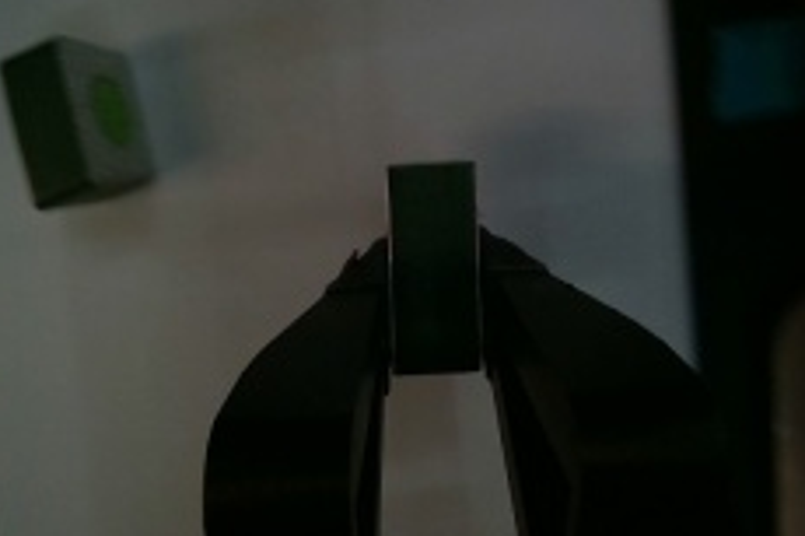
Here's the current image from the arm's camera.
How wide is the dark green block near [75, 103], for grasping purposes?
(1) 2.2 cm
(2) 1.3 cm
(3) 0.7 cm
(4) 3.8 cm

(4) 3.8 cm

